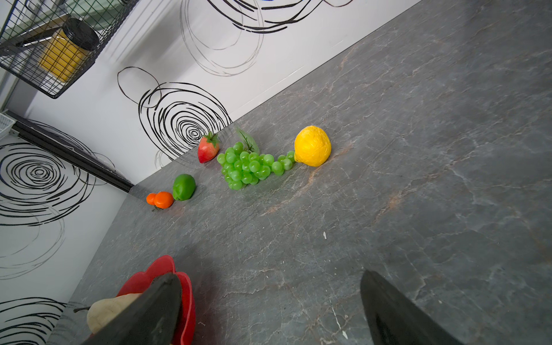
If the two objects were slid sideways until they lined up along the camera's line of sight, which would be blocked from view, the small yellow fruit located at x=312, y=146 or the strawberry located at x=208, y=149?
the strawberry
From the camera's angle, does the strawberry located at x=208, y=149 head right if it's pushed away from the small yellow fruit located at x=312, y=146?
no
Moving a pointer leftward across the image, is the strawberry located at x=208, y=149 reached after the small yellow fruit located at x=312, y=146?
yes
